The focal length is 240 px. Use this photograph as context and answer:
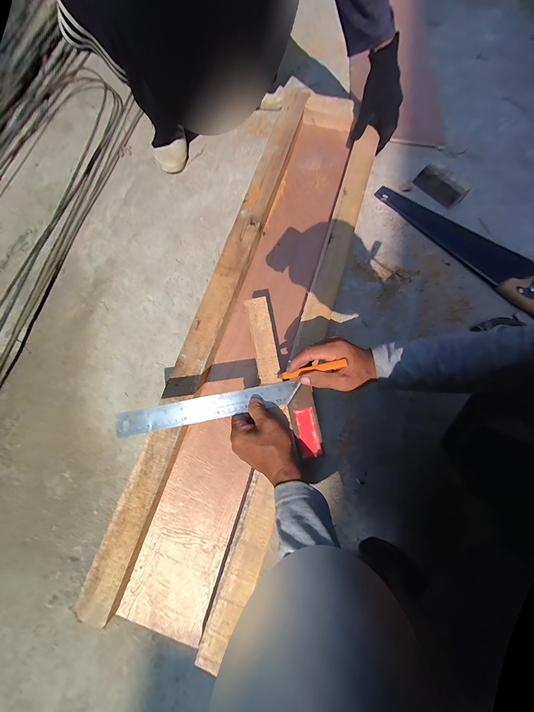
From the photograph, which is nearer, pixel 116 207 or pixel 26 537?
pixel 26 537

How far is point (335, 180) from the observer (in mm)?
603

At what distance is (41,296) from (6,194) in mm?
387

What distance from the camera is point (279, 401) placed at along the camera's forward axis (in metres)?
0.39

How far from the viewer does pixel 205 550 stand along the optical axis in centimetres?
42.9

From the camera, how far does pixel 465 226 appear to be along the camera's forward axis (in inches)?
22.68

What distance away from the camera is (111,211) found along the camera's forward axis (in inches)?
25.71

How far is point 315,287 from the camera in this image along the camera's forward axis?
501mm

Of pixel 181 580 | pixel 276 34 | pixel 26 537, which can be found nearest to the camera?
pixel 181 580

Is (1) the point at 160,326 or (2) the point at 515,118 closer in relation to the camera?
(1) the point at 160,326

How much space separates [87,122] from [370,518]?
1.34 m

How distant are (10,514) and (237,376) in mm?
524

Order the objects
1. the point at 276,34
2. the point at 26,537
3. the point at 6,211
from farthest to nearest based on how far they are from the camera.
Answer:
the point at 6,211, the point at 276,34, the point at 26,537

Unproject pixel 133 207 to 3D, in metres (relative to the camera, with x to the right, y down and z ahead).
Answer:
(-0.364, -0.404, 0.655)

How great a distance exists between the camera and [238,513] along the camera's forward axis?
44.0 cm

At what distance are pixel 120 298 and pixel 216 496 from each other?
0.49 meters

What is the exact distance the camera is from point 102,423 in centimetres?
51.0

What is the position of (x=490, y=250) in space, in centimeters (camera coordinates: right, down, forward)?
(52.2, -24.5, 55.4)

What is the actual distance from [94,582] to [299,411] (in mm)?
435

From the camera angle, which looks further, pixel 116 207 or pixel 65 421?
pixel 116 207

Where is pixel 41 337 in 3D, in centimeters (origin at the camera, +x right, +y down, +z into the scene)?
(-52.9, -4.2, 56.8)

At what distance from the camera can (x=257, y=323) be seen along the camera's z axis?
0.41 metres

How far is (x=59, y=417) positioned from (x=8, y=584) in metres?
0.29
